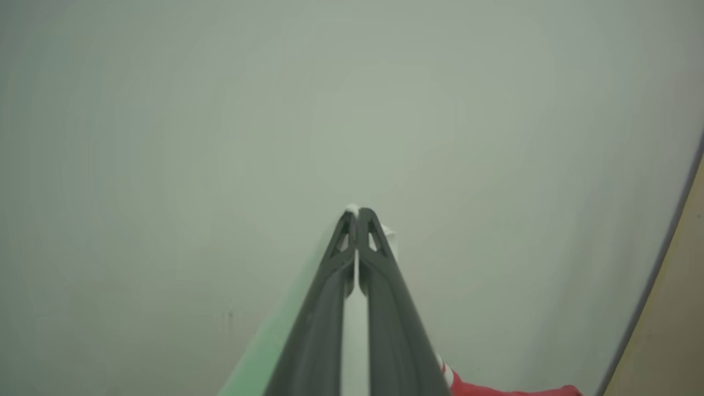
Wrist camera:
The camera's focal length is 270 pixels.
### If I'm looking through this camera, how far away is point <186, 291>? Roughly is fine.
0.31 m

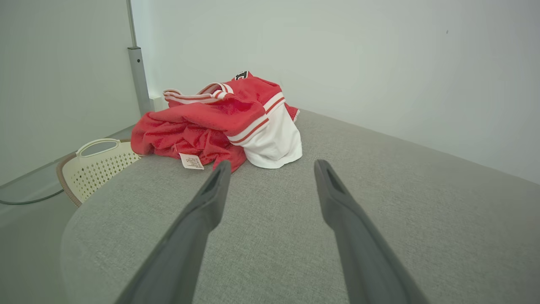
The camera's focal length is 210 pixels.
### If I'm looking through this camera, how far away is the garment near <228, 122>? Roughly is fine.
0.26 m

